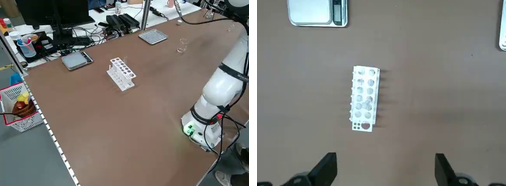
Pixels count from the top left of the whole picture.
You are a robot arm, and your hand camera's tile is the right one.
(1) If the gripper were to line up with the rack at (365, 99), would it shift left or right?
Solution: Should be left.
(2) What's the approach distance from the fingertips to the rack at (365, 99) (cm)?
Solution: The rack at (365, 99) is 41.2 cm ahead.
